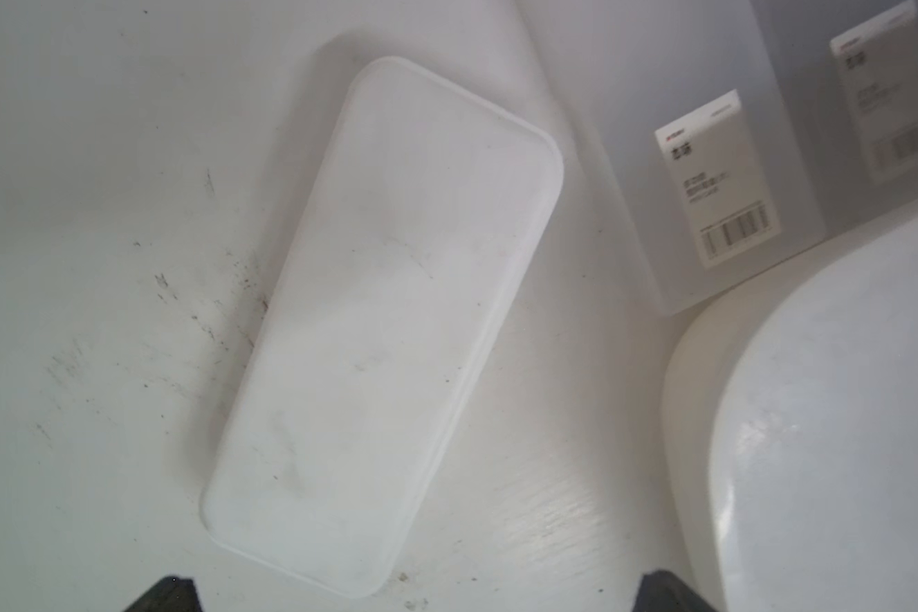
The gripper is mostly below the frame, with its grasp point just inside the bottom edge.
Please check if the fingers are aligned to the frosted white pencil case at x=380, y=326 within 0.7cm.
no
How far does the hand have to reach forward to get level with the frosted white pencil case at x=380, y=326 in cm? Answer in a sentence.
For the fingertips to be even with the frosted white pencil case at x=380, y=326, the arm must advance 10.6cm.
